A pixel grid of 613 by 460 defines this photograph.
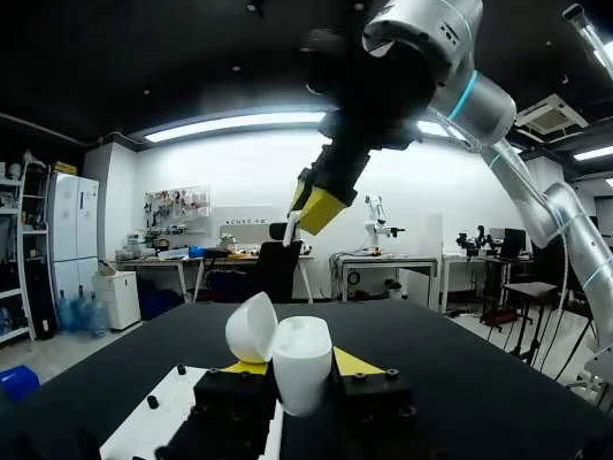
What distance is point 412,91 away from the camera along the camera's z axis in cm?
15.1

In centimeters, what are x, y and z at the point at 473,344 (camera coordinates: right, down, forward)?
(29.2, 18.8, 31.3)

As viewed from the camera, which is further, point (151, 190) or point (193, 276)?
point (151, 190)

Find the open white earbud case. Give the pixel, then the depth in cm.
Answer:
(301, 372), 9.1 cm

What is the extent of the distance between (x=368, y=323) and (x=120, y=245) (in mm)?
3724

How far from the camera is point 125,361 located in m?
0.26

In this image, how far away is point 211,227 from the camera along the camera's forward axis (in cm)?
308.2

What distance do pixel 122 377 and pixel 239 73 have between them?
11.105 feet

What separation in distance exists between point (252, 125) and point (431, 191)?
2693 millimetres

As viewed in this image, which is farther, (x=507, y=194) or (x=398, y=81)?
(x=507, y=194)

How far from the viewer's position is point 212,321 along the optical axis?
1.602 feet

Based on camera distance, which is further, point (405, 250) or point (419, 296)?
point (405, 250)

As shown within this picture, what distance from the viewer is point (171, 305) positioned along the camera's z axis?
2.42m

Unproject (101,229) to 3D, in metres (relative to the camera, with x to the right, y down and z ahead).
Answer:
(-2.855, -0.114, 2.508)

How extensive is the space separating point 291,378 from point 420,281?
10.054 ft

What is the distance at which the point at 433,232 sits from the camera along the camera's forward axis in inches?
105.52

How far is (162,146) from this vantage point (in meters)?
3.23

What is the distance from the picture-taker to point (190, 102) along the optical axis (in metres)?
2.88
